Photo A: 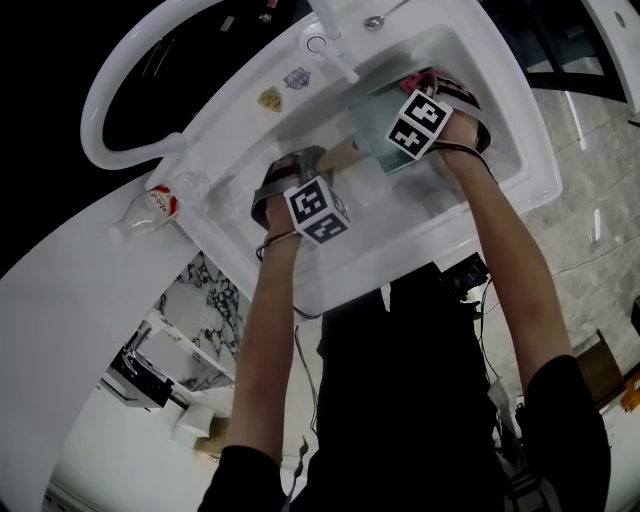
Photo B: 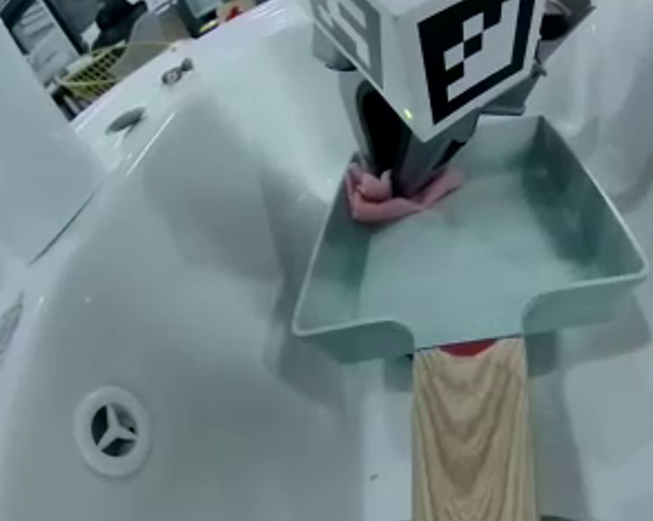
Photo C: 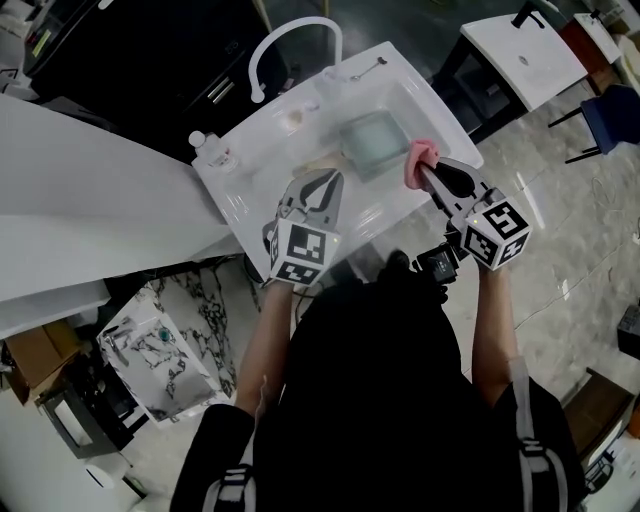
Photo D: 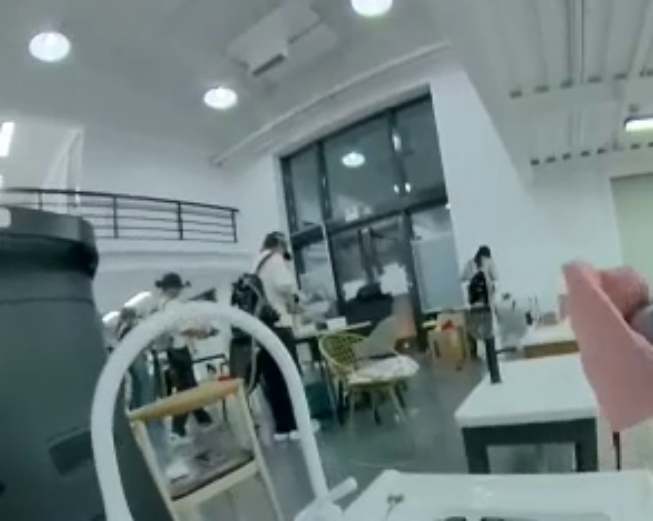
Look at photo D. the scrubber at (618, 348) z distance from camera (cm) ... 11
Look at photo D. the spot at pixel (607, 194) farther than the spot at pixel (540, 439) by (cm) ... 361
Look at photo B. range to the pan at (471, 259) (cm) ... 17
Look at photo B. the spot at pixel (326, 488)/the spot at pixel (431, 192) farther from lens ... spot at pixel (431, 192)
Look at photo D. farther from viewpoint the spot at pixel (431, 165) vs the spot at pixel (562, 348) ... spot at pixel (431, 165)
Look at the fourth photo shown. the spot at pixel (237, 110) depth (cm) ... 671
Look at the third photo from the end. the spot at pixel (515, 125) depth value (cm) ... 25
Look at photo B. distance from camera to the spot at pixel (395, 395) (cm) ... 19
